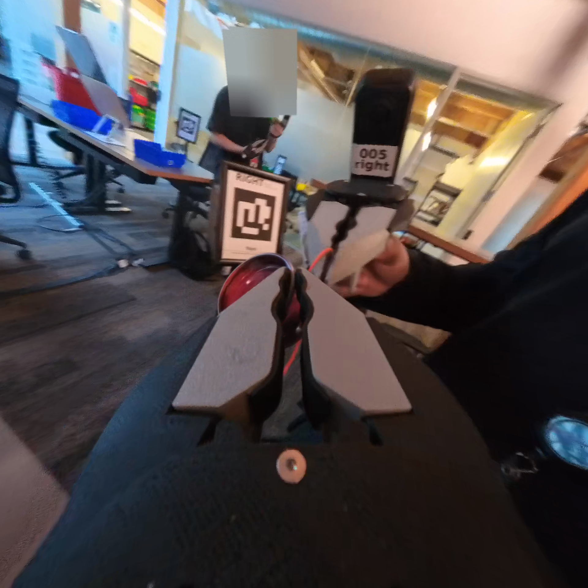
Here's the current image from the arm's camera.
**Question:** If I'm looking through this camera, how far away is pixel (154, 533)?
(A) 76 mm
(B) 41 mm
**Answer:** (B) 41 mm

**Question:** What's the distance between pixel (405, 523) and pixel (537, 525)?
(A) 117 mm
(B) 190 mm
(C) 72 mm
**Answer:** (B) 190 mm

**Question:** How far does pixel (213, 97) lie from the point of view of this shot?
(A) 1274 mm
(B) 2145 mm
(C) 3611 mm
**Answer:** (C) 3611 mm

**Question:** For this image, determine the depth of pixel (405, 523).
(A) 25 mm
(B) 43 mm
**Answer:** (B) 43 mm

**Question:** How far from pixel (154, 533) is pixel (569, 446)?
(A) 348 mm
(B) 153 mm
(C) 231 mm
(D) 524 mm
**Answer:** (C) 231 mm

